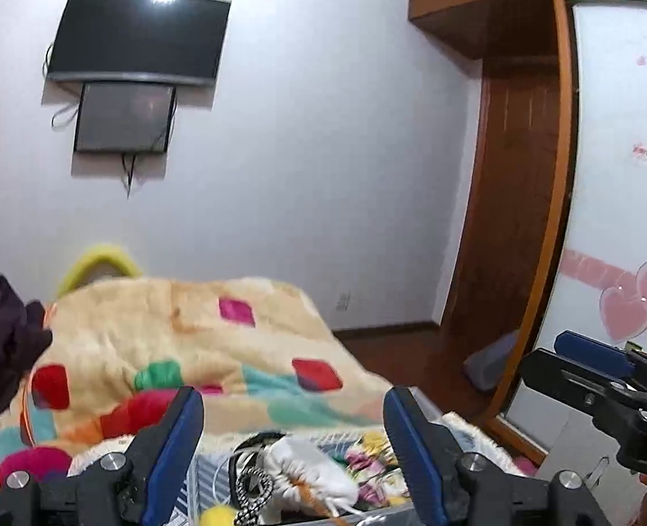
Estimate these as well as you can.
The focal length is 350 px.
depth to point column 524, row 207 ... 183.7 cm
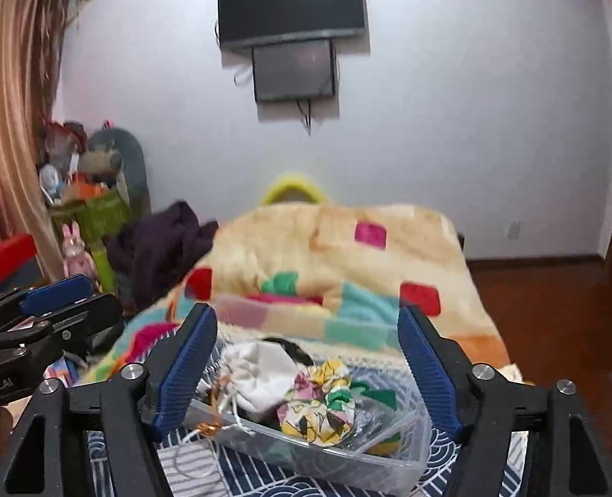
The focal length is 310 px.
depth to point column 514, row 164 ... 136.0 cm
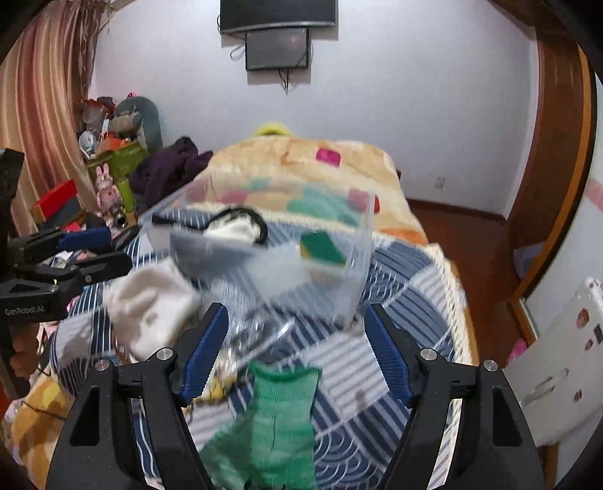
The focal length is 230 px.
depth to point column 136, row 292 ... 16.1 cm
